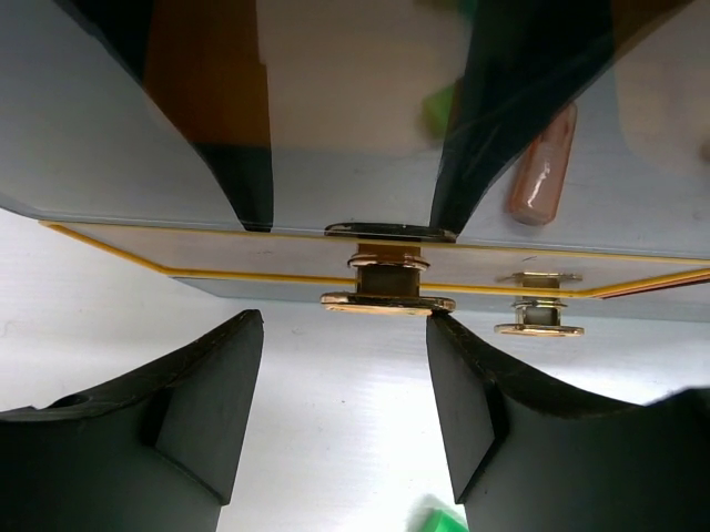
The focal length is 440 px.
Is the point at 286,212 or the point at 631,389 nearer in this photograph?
the point at 286,212

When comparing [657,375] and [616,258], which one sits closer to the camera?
[616,258]

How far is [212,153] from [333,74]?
0.03 meters

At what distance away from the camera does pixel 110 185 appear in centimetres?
7.4

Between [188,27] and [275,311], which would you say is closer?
[188,27]

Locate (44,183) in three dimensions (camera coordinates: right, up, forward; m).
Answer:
(-0.054, 0.015, 0.074)

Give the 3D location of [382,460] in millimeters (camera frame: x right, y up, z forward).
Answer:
(13, -102, 233)

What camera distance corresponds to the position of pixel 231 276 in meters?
0.16

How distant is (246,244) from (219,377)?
0.03 metres

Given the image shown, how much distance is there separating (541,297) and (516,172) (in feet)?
0.44

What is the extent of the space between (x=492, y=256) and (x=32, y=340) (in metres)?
0.25

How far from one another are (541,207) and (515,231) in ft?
0.05

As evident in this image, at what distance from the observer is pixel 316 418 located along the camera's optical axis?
235mm

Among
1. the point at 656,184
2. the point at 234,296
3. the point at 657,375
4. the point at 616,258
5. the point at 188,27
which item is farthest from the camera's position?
the point at 657,375

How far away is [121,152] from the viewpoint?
2.44 inches

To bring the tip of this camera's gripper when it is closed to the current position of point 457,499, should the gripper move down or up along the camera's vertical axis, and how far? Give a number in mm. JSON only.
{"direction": "down", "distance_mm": 39}

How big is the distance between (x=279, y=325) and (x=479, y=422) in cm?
17.4

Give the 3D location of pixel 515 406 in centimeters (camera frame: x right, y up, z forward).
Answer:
(2.4, -2.1, 6.7)

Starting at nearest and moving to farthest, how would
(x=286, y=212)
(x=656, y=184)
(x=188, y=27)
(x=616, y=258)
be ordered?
(x=188, y=27) → (x=656, y=184) → (x=286, y=212) → (x=616, y=258)

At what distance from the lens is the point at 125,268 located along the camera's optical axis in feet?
0.80

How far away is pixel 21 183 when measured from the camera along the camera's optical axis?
74 millimetres

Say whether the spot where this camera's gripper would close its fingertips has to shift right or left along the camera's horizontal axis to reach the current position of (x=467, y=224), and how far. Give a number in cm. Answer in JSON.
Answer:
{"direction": "right", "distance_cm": 2.8}

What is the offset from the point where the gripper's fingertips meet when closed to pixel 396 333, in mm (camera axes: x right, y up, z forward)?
(28, -18, 96)

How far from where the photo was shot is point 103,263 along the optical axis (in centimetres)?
24.4

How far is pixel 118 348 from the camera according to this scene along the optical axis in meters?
0.24

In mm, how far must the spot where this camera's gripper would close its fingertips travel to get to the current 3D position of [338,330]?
96

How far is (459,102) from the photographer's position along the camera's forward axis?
4.7cm
